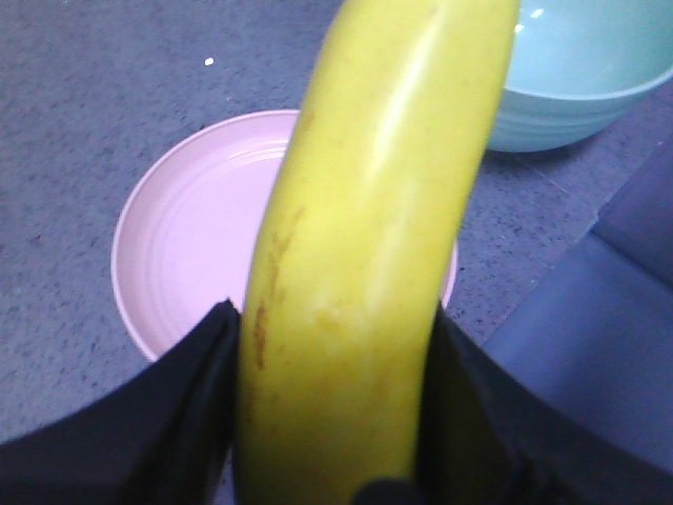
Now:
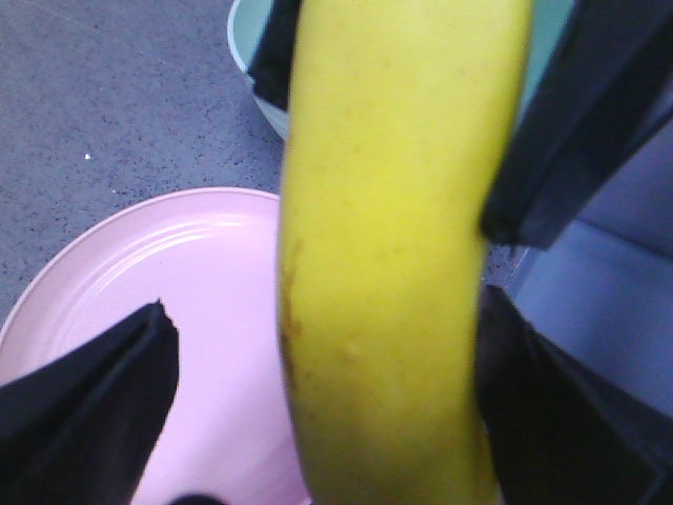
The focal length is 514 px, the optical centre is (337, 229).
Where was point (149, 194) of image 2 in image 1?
[260, 107]
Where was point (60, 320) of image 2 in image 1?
[176, 196]
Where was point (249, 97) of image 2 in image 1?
hidden
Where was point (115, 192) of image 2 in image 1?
[229, 99]
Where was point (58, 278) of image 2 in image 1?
[181, 160]
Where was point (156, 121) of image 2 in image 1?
[273, 43]
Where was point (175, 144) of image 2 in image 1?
[288, 68]
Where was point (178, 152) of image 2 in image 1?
[290, 76]
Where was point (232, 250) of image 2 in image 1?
hidden
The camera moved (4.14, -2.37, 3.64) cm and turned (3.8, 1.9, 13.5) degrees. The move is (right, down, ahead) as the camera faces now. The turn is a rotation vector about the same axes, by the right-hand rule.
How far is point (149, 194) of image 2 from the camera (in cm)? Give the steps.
Match in image 1: (260, 107)
Lens distortion: small
With the camera's turn undone = (260, 107) rotated by (-3.8, -1.9, -13.5) degrees = (221, 165)
Parallax in x = 221 - 149 = 72 px
Pixels from centre = 221 - 337 = -116 px
Depth = (focal length · move right - pixels from centre · move ahead) / parallax = (514 · 4.14 - (-116) · 3.64) / 72 = (2127.96 - (-422.24)) / 72 = 2550.2 / 72 = 35.4 cm
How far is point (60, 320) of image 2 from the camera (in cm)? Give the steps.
Match in image 1: (176, 196)
Lens distortion: small
With the camera's turn undone = (176, 196) rotated by (-3.8, -1.9, -13.5) degrees = (158, 271)
Parallax in x = 158 - 60 = 98 px
Pixels from centre = 158 - 337 = -179 px
Depth = (focal length · move right - pixels from centre · move ahead) / parallax = (514 · 4.14 - (-179) · 3.64) / 98 = (2127.96 - (-651.56)) / 98 = 2779.52 / 98 = 28.4 cm
